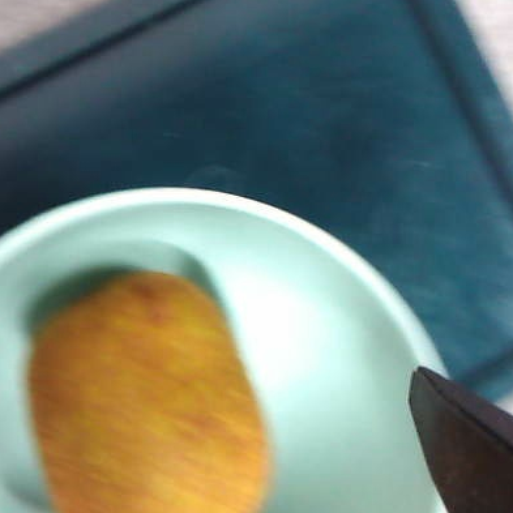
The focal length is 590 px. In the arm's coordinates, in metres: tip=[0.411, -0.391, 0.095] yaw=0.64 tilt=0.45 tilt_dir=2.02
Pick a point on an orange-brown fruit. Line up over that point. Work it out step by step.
Orange-brown fruit: at (145, 414)
Where the gripper would land: (192, 377)
Offset right in the picture ≈ -0.011 m
Offset up in the picture ≈ -0.008 m
Picture right, in the arm's axes = (cos(yaw), sin(yaw)) = (cos(0.64), sin(0.64)) = (0.802, 0.597)
Picture up, in the arm's axes = (-sin(yaw), cos(yaw)) = (-0.597, 0.802)
Move = offset right * picture right + offset up * picture up = -0.011 * (0.802, 0.597) + (-0.008) * (-0.597, 0.802) = (-0.004, -0.013) m
Target = tip + move = (0.411, -0.391) + (-0.004, -0.013) = (0.407, -0.404) m
Distance to move = sqrt((-0.004)^2 + (-0.013)^2) = 0.014 m
Already lined up (within 0.02 m)? 0.014 < 0.02, so yes
